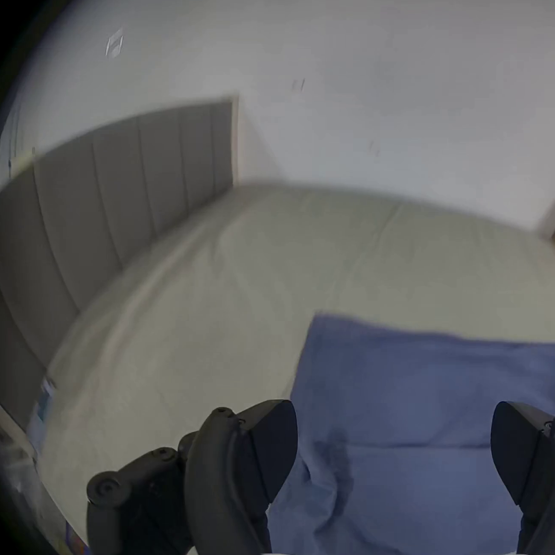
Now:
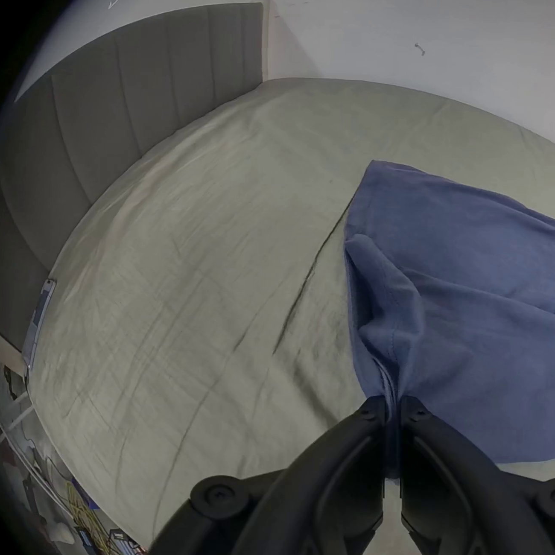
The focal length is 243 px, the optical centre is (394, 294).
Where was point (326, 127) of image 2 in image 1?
[281, 264]
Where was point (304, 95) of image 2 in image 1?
[266, 213]
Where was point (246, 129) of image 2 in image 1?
[211, 262]
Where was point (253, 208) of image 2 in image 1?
[220, 367]
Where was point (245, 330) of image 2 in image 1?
hidden
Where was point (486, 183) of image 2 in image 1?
[426, 313]
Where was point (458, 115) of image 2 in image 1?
[409, 222]
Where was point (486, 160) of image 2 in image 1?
[429, 280]
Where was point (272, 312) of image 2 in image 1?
hidden
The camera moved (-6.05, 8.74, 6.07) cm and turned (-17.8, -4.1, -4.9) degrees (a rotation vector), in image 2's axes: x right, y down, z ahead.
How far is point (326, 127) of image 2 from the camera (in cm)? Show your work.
Same point in image 1: (281, 264)
Lens distortion: too large to triangulate
Estimated depth ≈ 36.0 cm
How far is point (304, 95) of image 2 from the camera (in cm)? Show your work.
Same point in image 1: (266, 213)
Lens distortion: too large to triangulate
Estimated depth ≈ 47.5 cm
